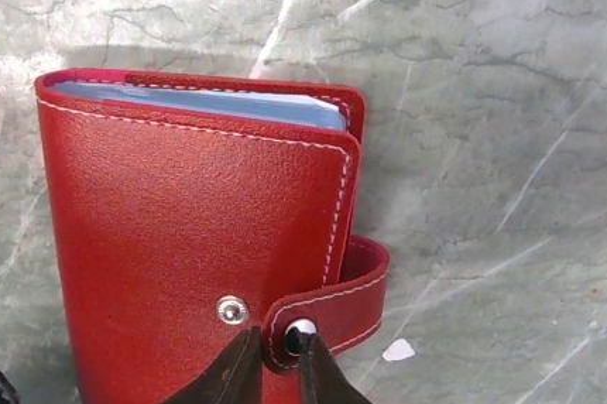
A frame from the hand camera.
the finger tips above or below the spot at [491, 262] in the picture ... Below.
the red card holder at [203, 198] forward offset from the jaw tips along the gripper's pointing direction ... 2.2 cm.
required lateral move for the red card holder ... Left.
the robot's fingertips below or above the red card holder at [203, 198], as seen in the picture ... Below.
